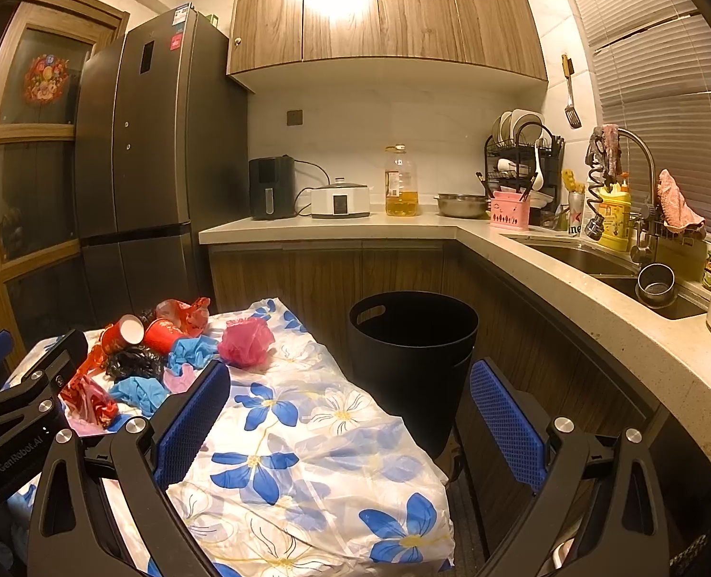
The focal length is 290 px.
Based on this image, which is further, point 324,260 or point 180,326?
point 324,260

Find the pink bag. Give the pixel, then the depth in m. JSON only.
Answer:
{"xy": [247, 343], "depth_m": 0.418}

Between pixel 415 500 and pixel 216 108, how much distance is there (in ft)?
4.774

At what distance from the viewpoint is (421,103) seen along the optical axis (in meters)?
1.341

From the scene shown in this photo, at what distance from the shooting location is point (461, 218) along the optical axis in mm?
1303

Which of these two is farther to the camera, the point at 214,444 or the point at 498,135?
the point at 498,135

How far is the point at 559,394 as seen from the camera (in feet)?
1.270

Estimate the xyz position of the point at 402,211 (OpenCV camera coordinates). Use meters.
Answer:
(0.217, -0.352, 1.316)

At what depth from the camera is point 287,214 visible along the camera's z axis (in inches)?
52.99

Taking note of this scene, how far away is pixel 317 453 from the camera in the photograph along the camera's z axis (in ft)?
0.981

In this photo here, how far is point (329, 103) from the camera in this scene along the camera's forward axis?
136.2cm

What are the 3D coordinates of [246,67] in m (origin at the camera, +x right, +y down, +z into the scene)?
(-0.489, -1.004, 0.992)

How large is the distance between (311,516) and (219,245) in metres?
1.046

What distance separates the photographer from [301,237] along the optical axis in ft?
3.369

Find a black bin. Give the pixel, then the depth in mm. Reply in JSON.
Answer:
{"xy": [414, 352], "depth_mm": 389}

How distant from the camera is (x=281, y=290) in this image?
1112 millimetres

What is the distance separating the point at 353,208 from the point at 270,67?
0.776 meters

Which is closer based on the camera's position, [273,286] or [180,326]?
[180,326]

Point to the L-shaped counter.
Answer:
(516, 252)

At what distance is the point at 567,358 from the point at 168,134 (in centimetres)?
128.1
